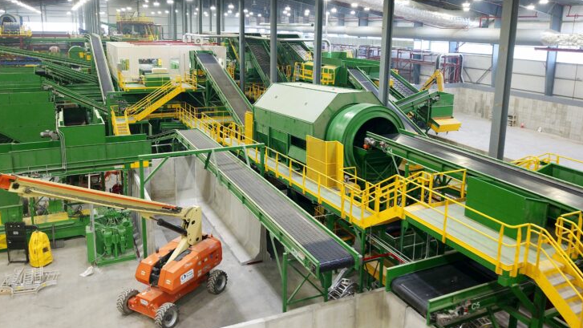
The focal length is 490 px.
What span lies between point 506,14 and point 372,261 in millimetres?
7873

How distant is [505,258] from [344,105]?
24.7 ft

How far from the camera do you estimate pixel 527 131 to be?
30.0 m

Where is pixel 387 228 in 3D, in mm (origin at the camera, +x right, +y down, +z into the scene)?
(2670, 1802, 13494)

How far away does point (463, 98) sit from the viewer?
3634cm

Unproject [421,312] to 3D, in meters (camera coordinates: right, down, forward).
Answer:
(2.41, 2.75, 9.03)

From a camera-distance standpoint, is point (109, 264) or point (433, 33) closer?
point (109, 264)

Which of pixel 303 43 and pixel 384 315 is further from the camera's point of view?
pixel 303 43

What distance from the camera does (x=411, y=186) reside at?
1376cm

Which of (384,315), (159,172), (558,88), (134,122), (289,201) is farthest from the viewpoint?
(558,88)

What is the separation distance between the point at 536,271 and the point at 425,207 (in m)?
3.05

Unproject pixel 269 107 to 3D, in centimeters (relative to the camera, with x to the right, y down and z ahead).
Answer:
(-79, -207, 1765)

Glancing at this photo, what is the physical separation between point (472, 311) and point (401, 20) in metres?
40.3

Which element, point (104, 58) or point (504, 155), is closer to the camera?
point (504, 155)

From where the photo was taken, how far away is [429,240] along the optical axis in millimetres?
11230

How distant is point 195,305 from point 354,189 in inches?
200

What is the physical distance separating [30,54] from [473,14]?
31880mm

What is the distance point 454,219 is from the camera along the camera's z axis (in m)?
9.22

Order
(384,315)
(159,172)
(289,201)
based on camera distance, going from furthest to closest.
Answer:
(159,172) > (289,201) > (384,315)

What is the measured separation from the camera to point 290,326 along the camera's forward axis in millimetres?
9903

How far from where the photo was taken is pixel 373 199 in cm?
1252

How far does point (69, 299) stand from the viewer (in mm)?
12676

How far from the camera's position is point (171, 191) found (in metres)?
21.0
